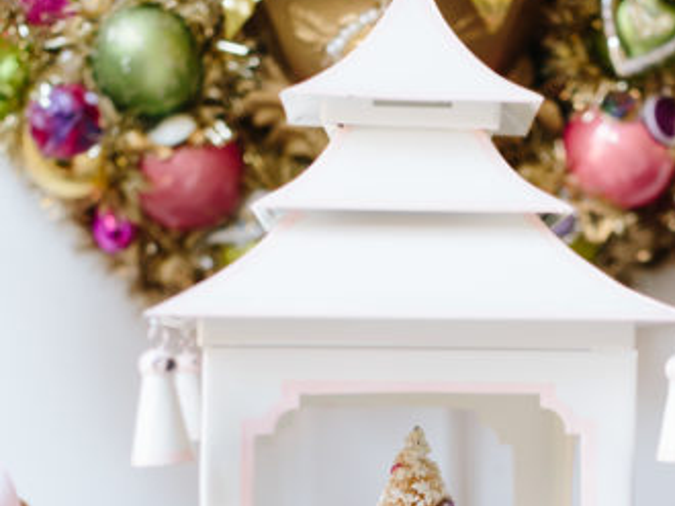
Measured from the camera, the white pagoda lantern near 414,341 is 85.4 centimeters away.
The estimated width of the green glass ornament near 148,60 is 6.1 centimeters.
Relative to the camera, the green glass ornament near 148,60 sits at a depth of 104.2 centimeters.
